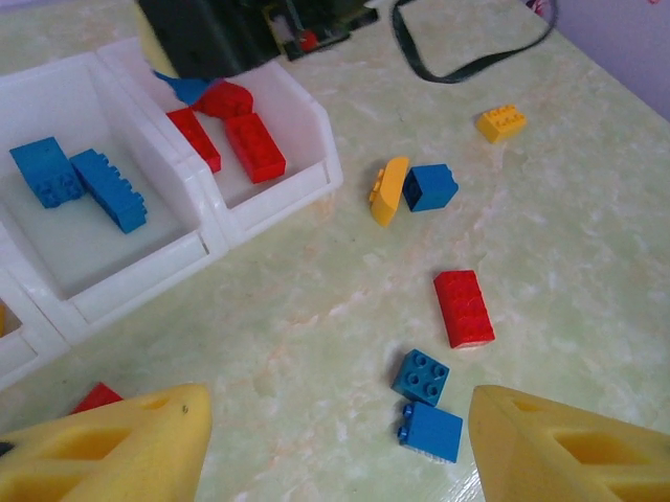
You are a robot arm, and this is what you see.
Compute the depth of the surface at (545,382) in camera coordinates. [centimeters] 34.9
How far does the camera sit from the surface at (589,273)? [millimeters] 415
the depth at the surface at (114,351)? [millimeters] 291
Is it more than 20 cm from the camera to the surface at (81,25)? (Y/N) Y
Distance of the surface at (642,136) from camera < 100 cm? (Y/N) Y
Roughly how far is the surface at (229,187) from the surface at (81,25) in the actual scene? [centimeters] 25.7
